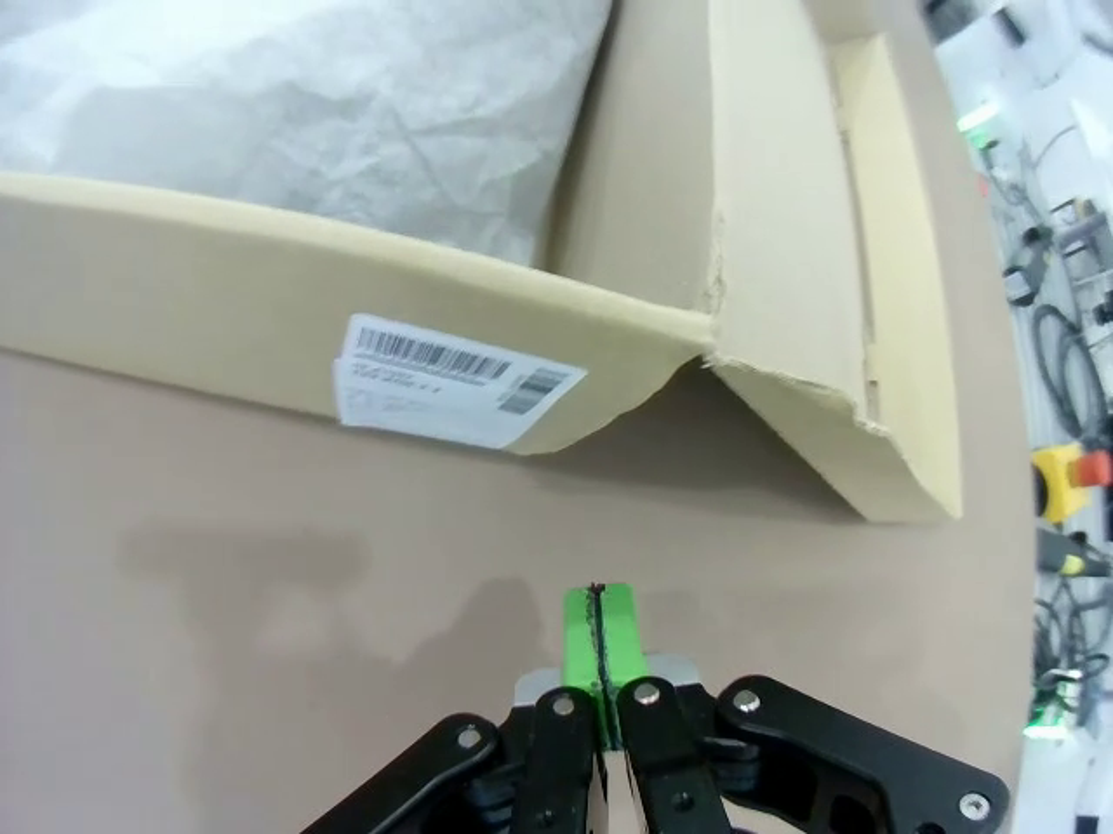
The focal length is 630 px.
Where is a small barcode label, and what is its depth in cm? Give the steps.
Pixel: (388, 346)
Edge pixels: (359, 339), (504, 373)
Span in pixels = √((504 − 359)² + (373 − 339)²) = 149 px
Physical span ≈ 3.1 cm
Depth = focal length × physical span / span in pixels = 630 × 3.1 / 149 = 13.1 cm
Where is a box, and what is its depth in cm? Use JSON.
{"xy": [743, 218], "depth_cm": 13.3}
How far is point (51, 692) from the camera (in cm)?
14.4
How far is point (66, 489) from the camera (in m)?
0.16
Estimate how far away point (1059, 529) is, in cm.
52.9
